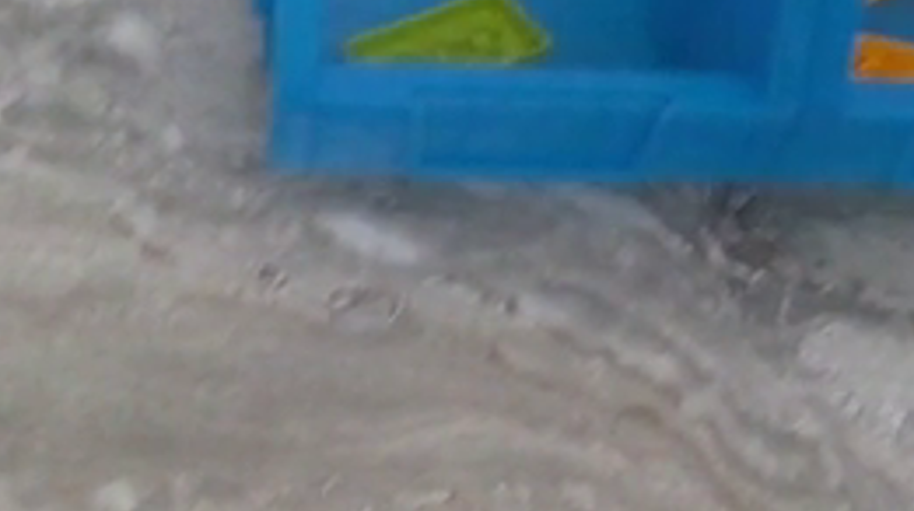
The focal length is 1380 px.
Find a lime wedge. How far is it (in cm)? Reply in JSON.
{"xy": [449, 33], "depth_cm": 45.1}
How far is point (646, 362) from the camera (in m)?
0.409
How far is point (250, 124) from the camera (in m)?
0.441
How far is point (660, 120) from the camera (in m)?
0.396
